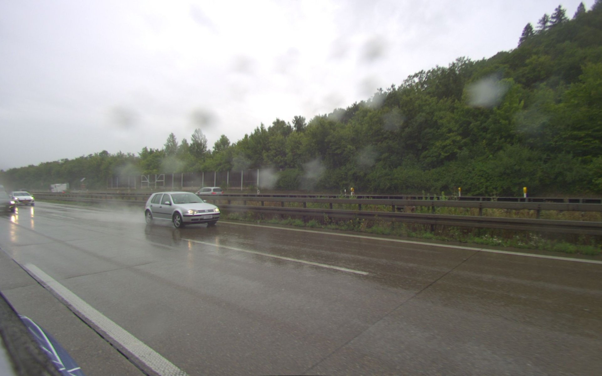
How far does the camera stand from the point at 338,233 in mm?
11518

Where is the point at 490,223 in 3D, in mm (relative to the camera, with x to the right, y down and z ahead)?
(5313, 963, 8569)

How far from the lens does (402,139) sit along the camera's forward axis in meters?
40.8

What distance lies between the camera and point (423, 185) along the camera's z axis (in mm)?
34212

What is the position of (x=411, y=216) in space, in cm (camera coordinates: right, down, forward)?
(403, 101, 1092)

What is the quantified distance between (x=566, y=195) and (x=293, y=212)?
26.9 m

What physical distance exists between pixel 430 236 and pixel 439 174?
26.1 meters

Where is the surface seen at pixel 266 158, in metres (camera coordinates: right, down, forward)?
(-4.84, -4.54, 50.64)

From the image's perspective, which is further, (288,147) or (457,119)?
(288,147)

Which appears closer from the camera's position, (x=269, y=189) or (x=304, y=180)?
(x=304, y=180)

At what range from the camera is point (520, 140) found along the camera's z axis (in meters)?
30.7

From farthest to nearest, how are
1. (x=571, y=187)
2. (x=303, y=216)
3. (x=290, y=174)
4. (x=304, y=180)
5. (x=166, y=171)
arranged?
(x=166, y=171) > (x=290, y=174) > (x=304, y=180) > (x=571, y=187) > (x=303, y=216)

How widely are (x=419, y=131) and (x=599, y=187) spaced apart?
16.1 meters

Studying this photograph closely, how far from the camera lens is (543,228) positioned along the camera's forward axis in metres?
7.83

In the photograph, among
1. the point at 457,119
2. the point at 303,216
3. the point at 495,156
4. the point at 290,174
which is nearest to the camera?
the point at 303,216

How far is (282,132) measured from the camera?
58714 mm

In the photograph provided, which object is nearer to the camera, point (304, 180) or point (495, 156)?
point (495, 156)

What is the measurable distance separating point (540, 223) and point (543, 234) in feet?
1.40

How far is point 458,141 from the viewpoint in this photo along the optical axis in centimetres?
3241

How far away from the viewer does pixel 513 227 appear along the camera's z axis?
8.33 metres

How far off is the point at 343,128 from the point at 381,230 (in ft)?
136

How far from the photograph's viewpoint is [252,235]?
1470cm

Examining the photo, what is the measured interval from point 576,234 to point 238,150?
174 ft
